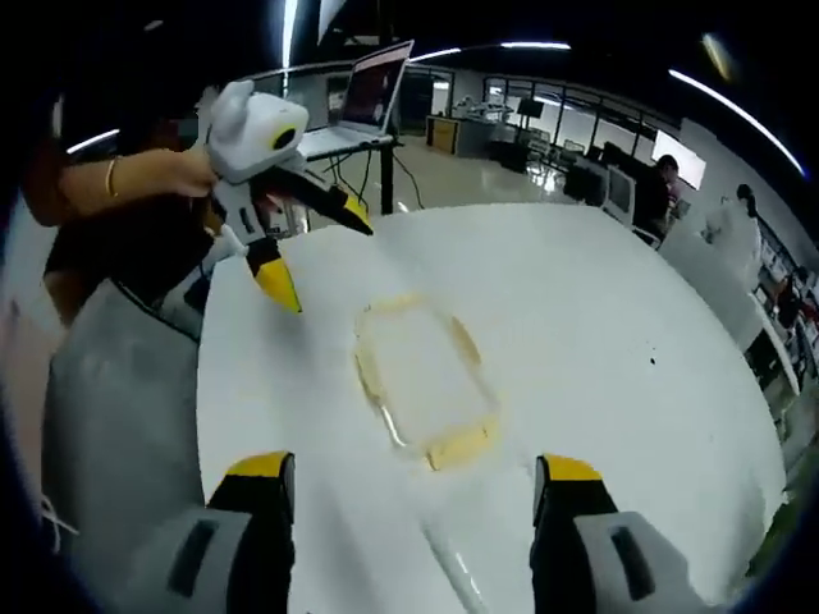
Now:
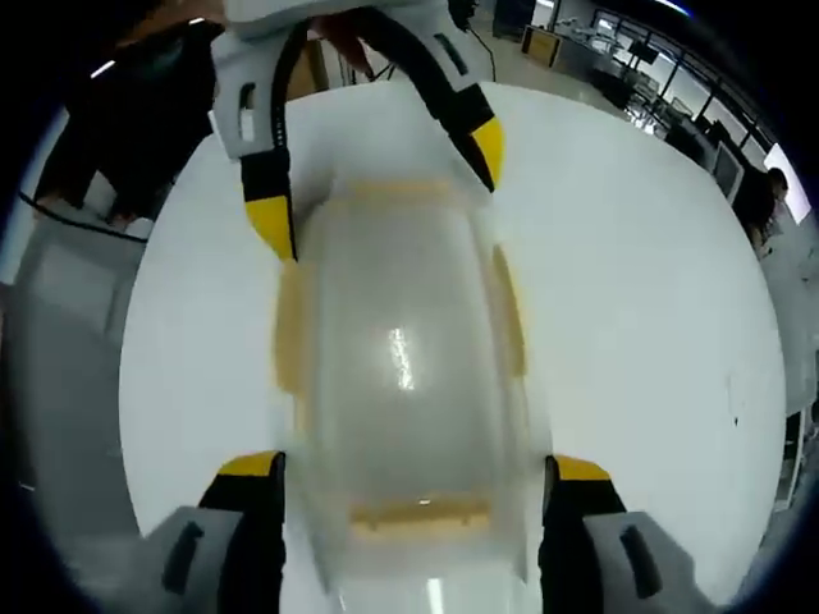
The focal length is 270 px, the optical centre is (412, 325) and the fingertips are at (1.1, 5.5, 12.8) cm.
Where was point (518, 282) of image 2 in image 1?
[474, 334]
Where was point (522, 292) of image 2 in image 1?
[478, 339]
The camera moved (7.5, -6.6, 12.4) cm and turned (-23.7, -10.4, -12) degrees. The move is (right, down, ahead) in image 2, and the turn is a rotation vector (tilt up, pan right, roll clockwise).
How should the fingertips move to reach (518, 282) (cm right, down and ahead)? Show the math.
In image 1: (474, 334)
Lens distortion: small
With the camera's turn undone = (474, 334) rotated by (23.7, 10.4, 12) degrees = (544, 235)
Parallax in y = 235 − 282 = -47 px
Pixels from centre = 235 − 325 = -90 px
Depth = (focal length × move down − pixels from centre × move ahead) ÷ parallax = (270 × (-6.6) − (-90) × 12.4) ÷ (-47) = (-1782 − (-1116)) ÷ (-47) = -666 ÷ (-47) = 14.2 cm
Right of the camera ≈ 6.0 cm
Down from the camera ≈ -2.4 cm
From the fingertips = (right, down, depth) − fingertips = (6.0, -2.4, 14.2) − (1.1, 5.5, 12.8) = (4.9, -7.9, 1.4) cm
Would closing now pinch that exact spot? no
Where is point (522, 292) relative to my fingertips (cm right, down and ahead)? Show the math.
In image 1: (478, 339)
Lens distortion: small
With the camera's turn undone = (478, 339) rotated by (23.7, 10.4, 12) degrees = (547, 242)
Parallax in y = 242 − 292 = -50 px
Pixels from centre = 242 − 325 = -83 px
Depth = (focal length × move down − pixels from centre × move ahead) ÷ parallax = (270 × (-6.6) − (-83) × 12.4) ÷ (-50) = (-1782 − (-1029.2)) ÷ (-50) = -752.8 ÷ (-50) = 15.1 cm
Right of the camera ≈ 6.5 cm
Down from the camera ≈ -2.0 cm
From the fingertips = (right, down, depth) − fingertips = (6.5, -2.0, 15.1) − (1.1, 5.5, 12.8) = (5.4, -7.5, 2.3) cm
Would closing now pinch that exact spot? no
